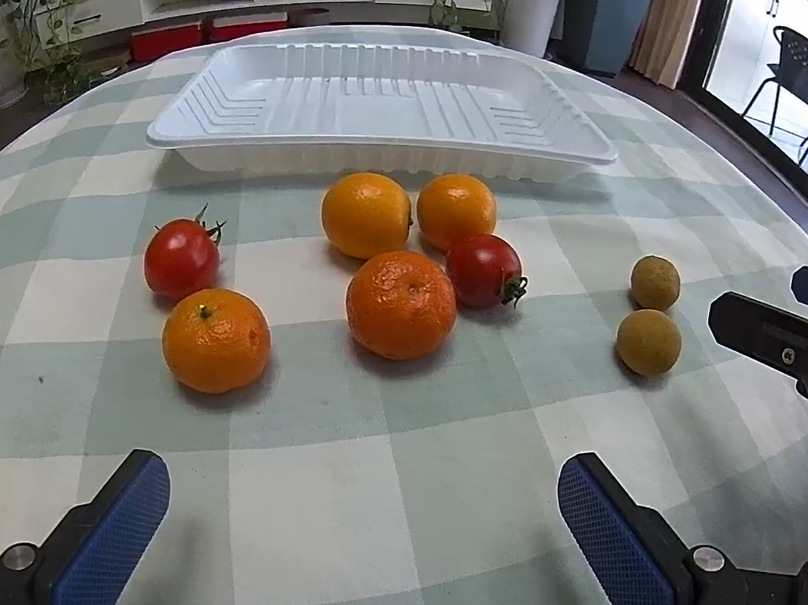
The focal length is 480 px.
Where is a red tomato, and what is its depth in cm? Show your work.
Position in the image: (482, 264)
Edge pixels: (484, 234), (488, 306)
Apparent size = sqrt((488 - 484)^2 + (306 - 234)^2) = 72 px
Actual size ≈ 3.1 cm
Depth = focal length * actual size / apparent size = 480 * 3.1 / 72 = 20.7 cm
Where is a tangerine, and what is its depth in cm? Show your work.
Position in the image: (400, 299)
Edge pixels: (346, 305), (455, 305)
Apparent size = 455 - 346 = 109 px
Actual size ≈ 4.0 cm
Depth = focal length * actual size / apparent size = 480 * 4.0 / 109 = 17.6 cm
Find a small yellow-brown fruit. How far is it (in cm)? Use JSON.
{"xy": [648, 337], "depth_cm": 17.0}
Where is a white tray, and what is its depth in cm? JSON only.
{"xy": [281, 105], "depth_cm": 33.9}
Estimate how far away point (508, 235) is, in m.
0.239
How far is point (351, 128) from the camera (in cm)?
31.2
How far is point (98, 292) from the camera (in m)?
0.201
